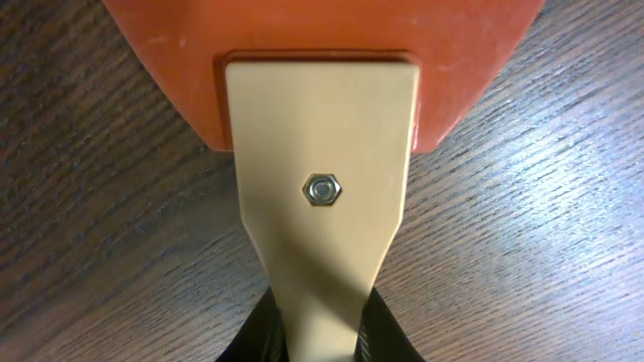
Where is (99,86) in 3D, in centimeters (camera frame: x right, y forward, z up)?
(-5.1, 7.5, 2.1)

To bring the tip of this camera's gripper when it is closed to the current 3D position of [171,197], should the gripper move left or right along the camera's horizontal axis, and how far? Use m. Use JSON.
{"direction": "left", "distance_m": 0.038}

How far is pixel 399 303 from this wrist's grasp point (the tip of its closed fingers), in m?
0.025

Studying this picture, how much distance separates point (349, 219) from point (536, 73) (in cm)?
5.3

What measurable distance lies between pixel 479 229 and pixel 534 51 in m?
0.045

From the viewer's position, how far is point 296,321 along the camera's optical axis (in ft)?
0.257

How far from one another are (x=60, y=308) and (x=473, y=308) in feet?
0.418

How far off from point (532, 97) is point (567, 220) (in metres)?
0.037

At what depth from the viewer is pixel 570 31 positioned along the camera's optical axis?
6.9 cm

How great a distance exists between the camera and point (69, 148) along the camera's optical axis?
80mm

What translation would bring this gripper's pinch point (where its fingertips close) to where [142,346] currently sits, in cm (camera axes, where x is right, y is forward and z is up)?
(-5.8, 1.2, -2.0)

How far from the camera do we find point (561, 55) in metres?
0.071

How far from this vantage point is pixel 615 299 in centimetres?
9.7

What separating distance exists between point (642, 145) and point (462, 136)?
0.145 ft

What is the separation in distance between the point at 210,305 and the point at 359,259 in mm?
54

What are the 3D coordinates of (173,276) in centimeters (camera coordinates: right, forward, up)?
(-4.3, 9.5, -2.8)

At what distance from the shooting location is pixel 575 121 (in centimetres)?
7.7

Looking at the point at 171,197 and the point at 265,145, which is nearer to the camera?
the point at 265,145

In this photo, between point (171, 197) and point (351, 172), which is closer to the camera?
point (351, 172)

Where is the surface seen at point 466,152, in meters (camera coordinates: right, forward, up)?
(0.036, 0.080, 0.007)

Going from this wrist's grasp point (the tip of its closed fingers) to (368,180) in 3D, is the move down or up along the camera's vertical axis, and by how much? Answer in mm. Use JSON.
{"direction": "up", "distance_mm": 35}

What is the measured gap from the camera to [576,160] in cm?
8.0

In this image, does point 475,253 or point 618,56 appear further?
point 475,253

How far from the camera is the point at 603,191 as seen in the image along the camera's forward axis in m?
0.083

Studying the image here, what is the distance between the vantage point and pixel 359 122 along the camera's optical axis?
6.0cm
